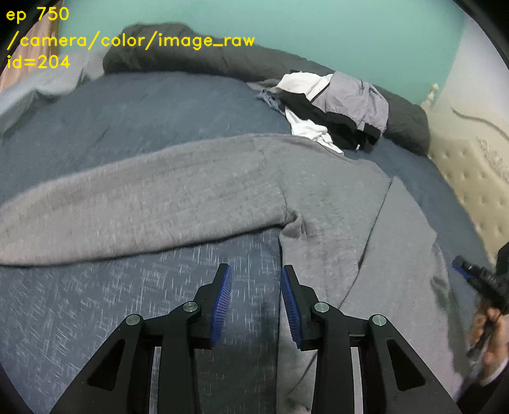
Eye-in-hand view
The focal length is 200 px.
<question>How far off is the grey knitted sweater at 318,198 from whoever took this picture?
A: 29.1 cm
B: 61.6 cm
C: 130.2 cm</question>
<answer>A: 29.1 cm</answer>
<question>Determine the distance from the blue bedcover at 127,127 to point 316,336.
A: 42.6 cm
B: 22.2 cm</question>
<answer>A: 42.6 cm</answer>
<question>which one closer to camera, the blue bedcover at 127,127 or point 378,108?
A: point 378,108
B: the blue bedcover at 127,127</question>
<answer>B: the blue bedcover at 127,127</answer>
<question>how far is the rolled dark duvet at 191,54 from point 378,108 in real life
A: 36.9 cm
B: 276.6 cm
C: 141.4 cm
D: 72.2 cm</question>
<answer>D: 72.2 cm</answer>
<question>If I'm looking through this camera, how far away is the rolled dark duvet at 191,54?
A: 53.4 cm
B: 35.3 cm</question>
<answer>A: 53.4 cm</answer>
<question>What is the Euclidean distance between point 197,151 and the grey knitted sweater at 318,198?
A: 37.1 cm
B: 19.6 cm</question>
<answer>B: 19.6 cm</answer>
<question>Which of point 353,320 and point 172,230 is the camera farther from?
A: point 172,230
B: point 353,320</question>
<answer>A: point 172,230</answer>
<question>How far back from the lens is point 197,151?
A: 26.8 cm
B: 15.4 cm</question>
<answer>A: 26.8 cm</answer>
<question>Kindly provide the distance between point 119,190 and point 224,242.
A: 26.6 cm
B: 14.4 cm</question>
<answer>B: 14.4 cm</answer>
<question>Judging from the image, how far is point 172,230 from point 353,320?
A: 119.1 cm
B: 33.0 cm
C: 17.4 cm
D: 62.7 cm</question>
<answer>C: 17.4 cm</answer>
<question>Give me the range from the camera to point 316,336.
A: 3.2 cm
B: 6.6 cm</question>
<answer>B: 6.6 cm</answer>
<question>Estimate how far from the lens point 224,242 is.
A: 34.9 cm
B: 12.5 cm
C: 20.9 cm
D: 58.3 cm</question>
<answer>C: 20.9 cm</answer>
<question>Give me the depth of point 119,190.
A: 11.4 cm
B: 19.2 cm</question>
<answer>B: 19.2 cm</answer>
